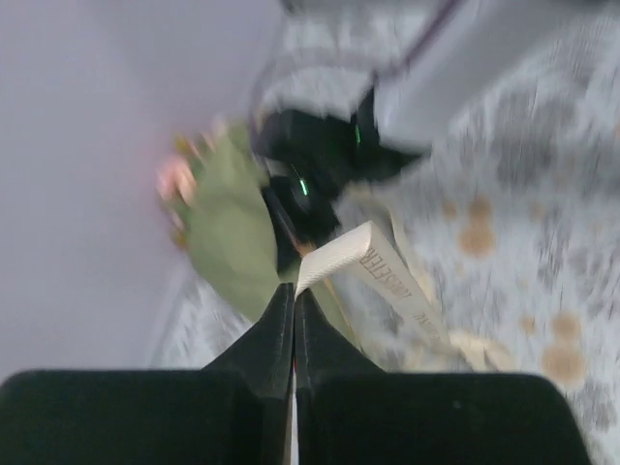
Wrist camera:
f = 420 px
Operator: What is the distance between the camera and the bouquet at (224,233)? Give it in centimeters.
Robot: 57.0 centimeters
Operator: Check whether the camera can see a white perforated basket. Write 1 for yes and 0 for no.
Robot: 0
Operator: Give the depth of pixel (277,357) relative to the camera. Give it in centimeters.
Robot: 8.2 centimeters
